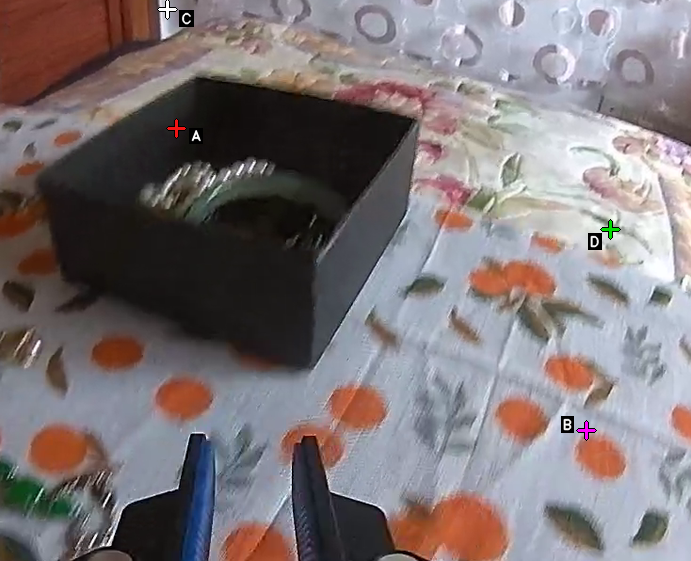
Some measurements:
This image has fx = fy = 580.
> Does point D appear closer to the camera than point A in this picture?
no
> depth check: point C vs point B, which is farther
point C
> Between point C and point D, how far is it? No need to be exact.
about 2.01 m
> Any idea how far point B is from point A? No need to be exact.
about 0.24 m
